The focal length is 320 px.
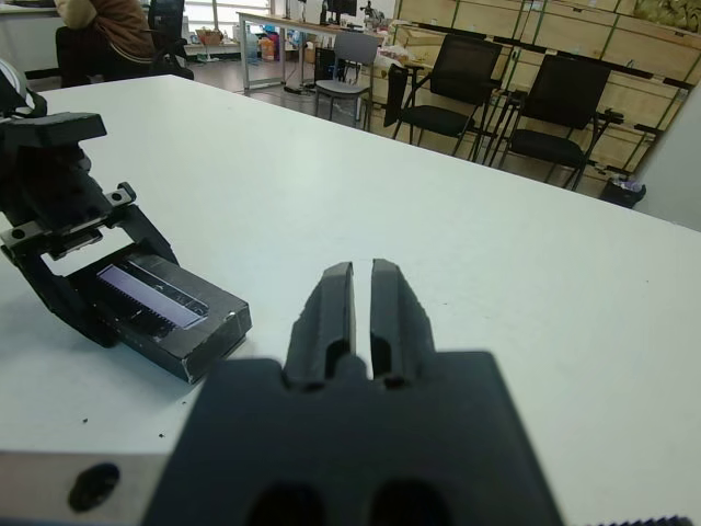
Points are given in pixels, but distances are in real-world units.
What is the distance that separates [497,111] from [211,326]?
2.614 m

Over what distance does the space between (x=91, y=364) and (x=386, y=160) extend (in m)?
0.468

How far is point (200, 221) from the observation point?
333 mm

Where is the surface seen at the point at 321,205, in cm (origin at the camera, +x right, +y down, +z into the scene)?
(-4.8, -9.1, 39.2)

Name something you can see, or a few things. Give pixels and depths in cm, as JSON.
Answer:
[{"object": "box", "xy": [180, 319], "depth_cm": 20.5}]

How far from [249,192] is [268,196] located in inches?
1.04

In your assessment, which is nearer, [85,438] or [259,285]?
[85,438]

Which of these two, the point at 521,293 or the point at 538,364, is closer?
the point at 538,364

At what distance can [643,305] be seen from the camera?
1.050ft

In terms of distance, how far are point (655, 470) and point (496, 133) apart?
2.425 metres

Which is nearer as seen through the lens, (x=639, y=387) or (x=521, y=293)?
(x=639, y=387)

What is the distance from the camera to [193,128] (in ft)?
1.775

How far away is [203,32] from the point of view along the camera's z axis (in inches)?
129.83

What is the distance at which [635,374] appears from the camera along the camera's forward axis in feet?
0.813

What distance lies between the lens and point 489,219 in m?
0.417

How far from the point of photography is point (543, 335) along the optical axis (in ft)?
0.879

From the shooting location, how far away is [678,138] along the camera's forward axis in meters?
1.840

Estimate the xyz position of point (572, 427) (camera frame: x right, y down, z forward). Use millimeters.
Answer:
(134, 93, 205)
